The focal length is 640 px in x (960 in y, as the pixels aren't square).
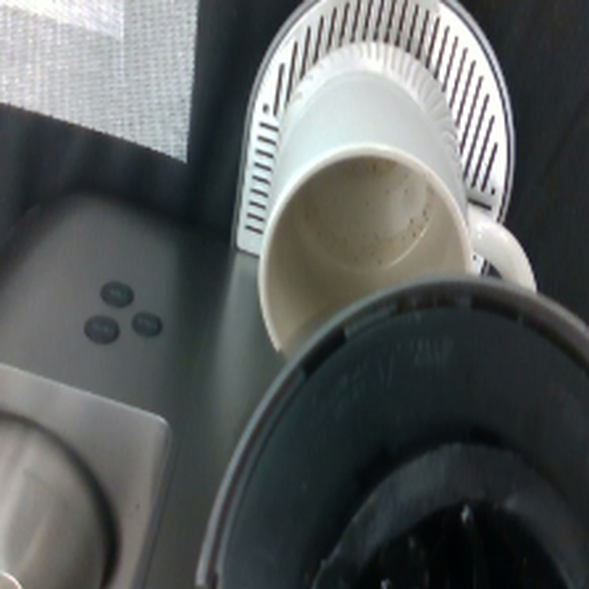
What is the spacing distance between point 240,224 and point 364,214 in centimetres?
7.5

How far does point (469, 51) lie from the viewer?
1.098ft

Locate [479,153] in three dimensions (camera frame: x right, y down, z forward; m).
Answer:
(0.096, -0.052, 0.354)

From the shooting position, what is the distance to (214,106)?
38.0 cm

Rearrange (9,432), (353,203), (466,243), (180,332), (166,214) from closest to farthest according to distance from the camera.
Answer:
(466,243) → (9,432) → (180,332) → (353,203) → (166,214)

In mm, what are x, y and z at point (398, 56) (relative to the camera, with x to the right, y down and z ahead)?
(48, -81, 329)

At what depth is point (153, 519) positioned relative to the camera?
10.29 inches

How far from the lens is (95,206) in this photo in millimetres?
387

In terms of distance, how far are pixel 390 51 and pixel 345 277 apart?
88 mm

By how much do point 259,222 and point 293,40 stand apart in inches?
3.00

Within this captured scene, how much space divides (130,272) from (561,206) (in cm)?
25.0

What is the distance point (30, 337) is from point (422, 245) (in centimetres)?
20.3

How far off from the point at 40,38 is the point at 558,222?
31.2cm

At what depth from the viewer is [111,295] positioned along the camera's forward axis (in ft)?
1.107

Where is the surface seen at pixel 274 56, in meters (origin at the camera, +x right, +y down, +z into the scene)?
(-0.016, -0.085, 0.345)

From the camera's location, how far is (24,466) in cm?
29.7

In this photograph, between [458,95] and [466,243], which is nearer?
[466,243]

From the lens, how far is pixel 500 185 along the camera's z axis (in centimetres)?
35.9

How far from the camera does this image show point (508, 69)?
35.8 cm

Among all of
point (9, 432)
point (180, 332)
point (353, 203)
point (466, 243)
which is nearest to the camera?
point (466, 243)

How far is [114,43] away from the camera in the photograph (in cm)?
37.5

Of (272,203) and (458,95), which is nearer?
(272,203)

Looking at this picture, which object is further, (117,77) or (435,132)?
(117,77)
